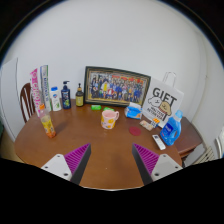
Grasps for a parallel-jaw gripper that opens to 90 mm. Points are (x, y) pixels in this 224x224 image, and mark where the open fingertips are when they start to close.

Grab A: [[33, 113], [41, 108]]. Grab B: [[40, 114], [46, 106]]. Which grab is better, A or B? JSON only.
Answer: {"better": "B", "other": "finger_hits_object"}

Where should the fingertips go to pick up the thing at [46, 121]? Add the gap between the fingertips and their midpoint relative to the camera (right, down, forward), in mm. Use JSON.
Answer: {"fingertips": [[38, 113], [47, 108]], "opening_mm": 60, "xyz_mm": [-354, -4, 339]}

